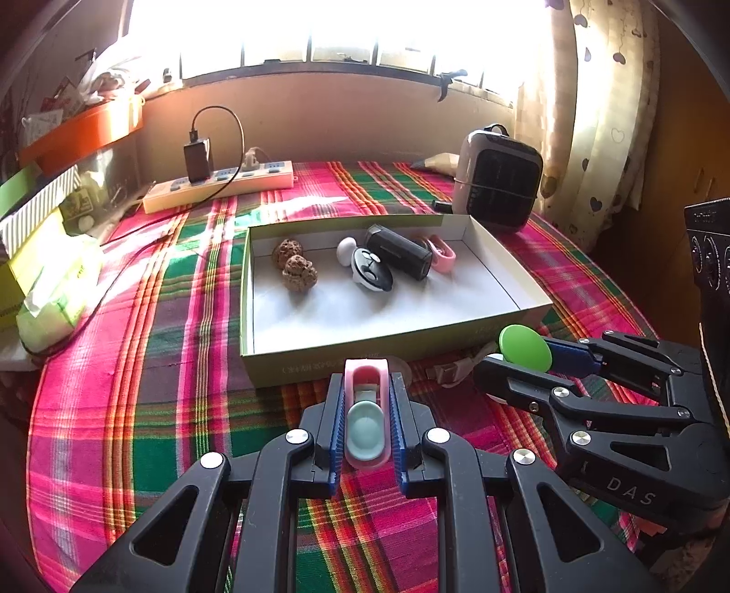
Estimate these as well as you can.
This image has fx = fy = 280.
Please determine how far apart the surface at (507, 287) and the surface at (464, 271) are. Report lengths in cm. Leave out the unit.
4.7
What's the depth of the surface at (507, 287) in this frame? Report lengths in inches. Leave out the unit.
10.0
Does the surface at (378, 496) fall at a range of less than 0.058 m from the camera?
No
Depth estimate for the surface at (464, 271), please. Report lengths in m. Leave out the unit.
0.272
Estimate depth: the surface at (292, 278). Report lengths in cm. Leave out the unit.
20.8
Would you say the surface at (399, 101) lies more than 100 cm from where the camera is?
No
